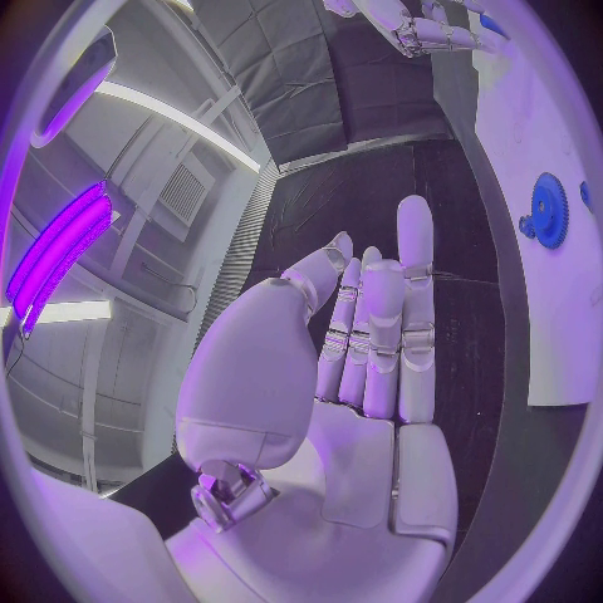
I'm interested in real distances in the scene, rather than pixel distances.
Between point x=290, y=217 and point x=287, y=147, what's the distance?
Close to 45.1 cm.
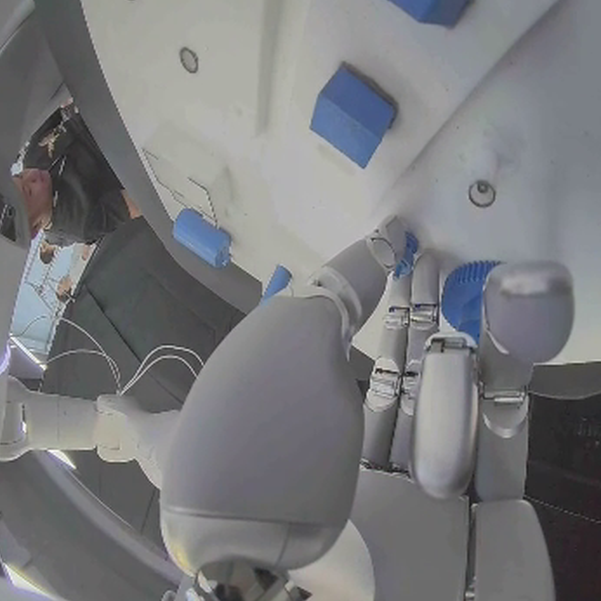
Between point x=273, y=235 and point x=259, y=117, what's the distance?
Close to 10.2 cm.
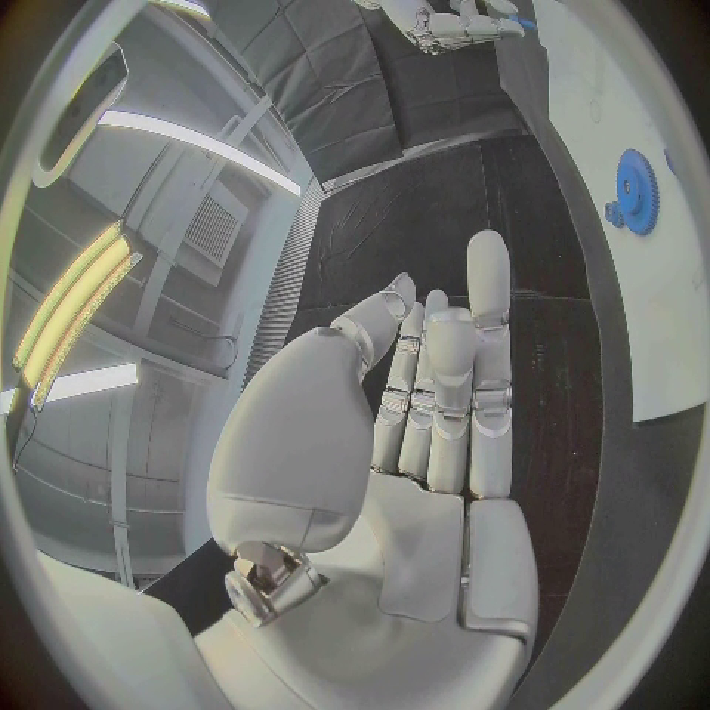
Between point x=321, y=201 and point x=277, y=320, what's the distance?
Close to 73.8 cm.
